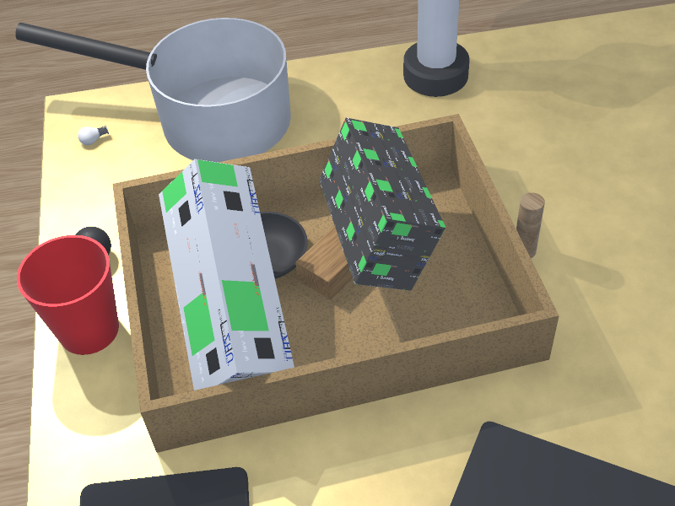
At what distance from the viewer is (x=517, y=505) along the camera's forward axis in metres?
0.840

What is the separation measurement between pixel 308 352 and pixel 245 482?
0.157m

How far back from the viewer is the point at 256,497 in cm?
87.0

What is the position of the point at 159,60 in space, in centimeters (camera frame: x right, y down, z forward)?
(-22.2, -24.1, 117.6)

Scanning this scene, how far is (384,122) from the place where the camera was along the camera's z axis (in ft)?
3.913

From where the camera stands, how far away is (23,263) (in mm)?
934

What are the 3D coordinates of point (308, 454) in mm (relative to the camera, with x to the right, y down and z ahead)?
(-28, 192, 896)

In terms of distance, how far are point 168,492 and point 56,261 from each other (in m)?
0.269

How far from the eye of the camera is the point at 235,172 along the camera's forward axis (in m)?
0.952

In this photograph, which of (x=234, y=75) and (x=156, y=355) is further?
(x=234, y=75)

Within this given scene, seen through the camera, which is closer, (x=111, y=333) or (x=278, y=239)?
(x=111, y=333)

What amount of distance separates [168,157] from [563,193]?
0.482 meters

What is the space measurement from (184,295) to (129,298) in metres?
0.057

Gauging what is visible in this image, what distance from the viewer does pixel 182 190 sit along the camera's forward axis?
36.97 inches

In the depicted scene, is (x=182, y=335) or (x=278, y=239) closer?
(x=182, y=335)

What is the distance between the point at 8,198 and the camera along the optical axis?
220.7cm

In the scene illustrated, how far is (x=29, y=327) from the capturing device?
1.959 meters
